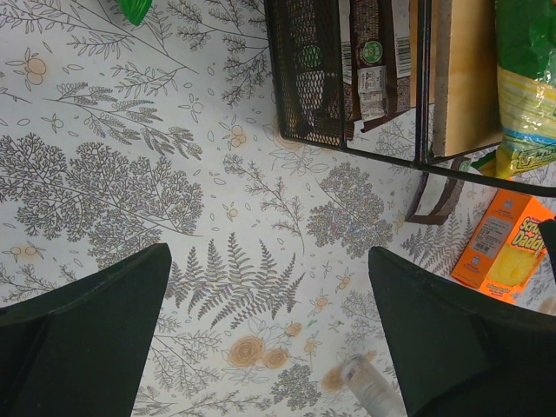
[INFO] the point at x=258, y=357 range from camera: 37.2 centimetres
[INFO] the point at x=92, y=93-the point at x=368, y=282 closer to camera: the point at x=92, y=93
[INFO] the point at x=497, y=205 z distance from camera: 43.7 centimetres
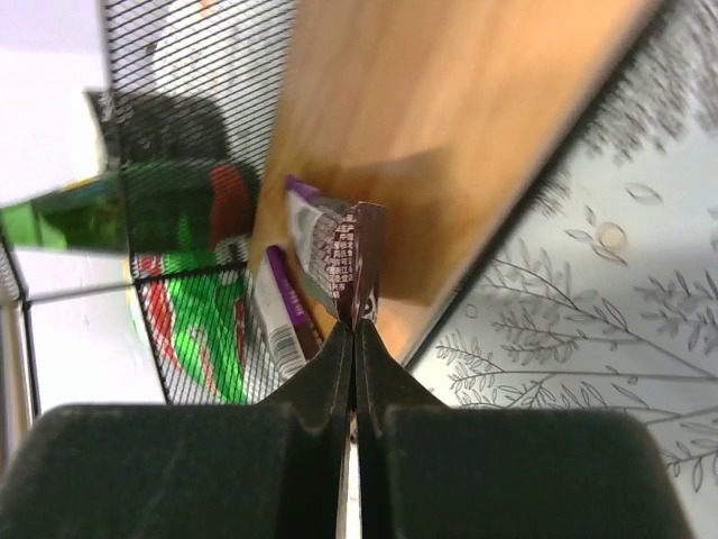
[INFO] the point at x=6, y=426 range from camera: 20.9 centimetres
[INFO] the point at x=284, y=112-the point at x=263, y=61 closer to camera: the point at x=284, y=112
[INFO] the point at x=173, y=501 z distance from camera: 3.0 centimetres
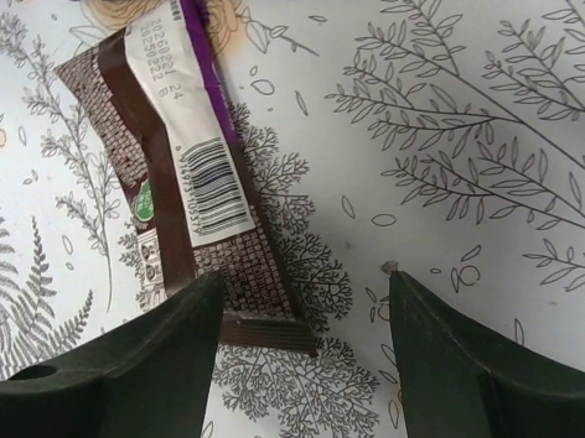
[INFO] the point at x=39, y=162 range from camera: 21.0 centimetres
[INFO] the point at x=166, y=382-the point at x=361, y=85 closer to camera: the point at x=166, y=382
[INFO] the point at x=548, y=266 z distance from camera: 13.3 centimetres
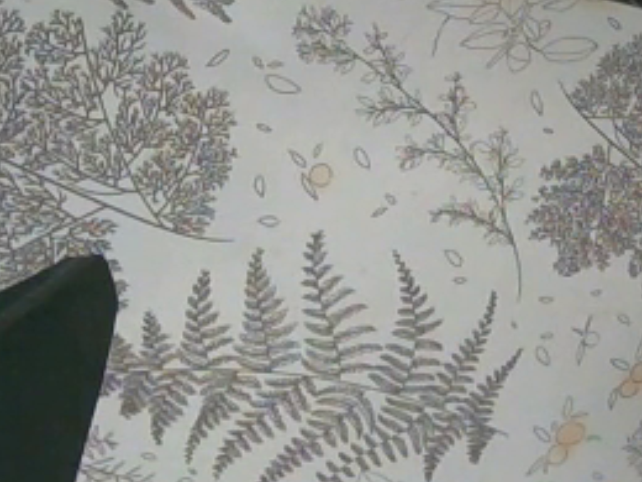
[INFO] the point at x=20, y=448 range from camera: 12.1 centimetres
[INFO] the point at x=430, y=374 z distance from camera: 34.6 centimetres
